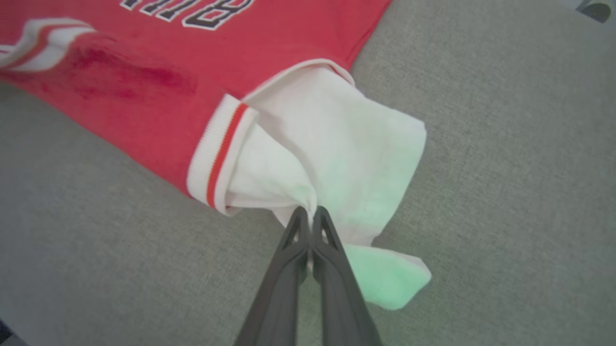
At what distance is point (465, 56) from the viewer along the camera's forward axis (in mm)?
176

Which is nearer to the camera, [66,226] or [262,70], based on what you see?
[262,70]

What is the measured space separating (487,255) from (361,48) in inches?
6.44

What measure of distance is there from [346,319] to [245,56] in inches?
5.50

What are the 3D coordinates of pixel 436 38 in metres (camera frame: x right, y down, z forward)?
(0.099, -0.104, 0.180)

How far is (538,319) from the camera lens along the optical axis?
5.49 inches

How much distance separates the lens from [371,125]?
112 millimetres

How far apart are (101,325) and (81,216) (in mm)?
74

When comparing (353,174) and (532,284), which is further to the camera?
(532,284)

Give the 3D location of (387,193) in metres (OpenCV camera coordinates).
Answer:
(0.038, 0.010, 0.114)

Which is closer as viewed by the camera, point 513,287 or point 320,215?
point 320,215

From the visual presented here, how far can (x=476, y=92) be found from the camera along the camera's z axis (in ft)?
0.554

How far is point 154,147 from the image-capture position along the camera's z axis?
10.2 centimetres

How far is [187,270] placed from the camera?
15.0 cm

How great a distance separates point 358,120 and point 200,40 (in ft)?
0.386

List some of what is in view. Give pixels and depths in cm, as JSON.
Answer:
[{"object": "garment", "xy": [168, 96], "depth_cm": 10.3}]

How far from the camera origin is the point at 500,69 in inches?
6.89

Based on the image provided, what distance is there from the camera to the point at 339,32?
0.548ft
